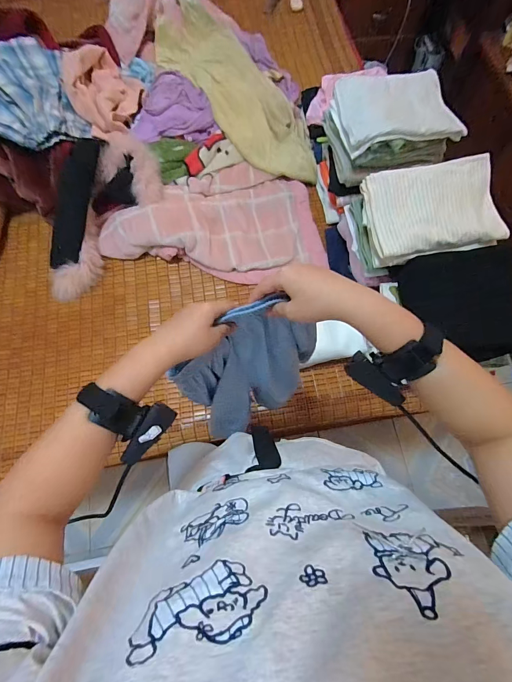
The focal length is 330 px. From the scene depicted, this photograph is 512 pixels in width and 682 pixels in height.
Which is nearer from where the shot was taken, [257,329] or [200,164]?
[257,329]

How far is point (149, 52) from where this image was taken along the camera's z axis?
1.19 metres

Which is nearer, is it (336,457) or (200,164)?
(336,457)

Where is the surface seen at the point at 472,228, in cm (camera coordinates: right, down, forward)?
(49.3, -25.5, 75.5)

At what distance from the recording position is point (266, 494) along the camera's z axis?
0.32 metres

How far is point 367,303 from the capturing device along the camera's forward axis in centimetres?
33.6

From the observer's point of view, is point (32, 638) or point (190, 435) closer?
point (32, 638)

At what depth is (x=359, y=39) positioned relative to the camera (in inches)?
71.89

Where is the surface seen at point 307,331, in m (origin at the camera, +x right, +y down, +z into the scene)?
(0.075, -0.014, 0.482)

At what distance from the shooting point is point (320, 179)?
107.5 cm

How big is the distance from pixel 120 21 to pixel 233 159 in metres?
0.71

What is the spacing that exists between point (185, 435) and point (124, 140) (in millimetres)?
835

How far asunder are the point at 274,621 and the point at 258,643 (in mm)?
15

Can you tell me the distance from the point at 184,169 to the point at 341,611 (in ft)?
3.64

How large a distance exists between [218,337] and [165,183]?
79.2 cm

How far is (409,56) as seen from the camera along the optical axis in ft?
5.74

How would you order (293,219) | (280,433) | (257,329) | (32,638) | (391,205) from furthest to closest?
(293,219) → (280,433) → (391,205) → (257,329) → (32,638)

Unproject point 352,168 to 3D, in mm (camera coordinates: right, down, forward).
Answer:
(250, -449, 861)

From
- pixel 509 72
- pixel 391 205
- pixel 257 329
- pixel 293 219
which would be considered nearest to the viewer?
pixel 257 329

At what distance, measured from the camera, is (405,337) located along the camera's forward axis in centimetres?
33.3

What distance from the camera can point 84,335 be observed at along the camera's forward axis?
93.2 centimetres

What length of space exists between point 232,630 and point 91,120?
51.11 inches

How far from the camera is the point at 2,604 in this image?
0.668ft
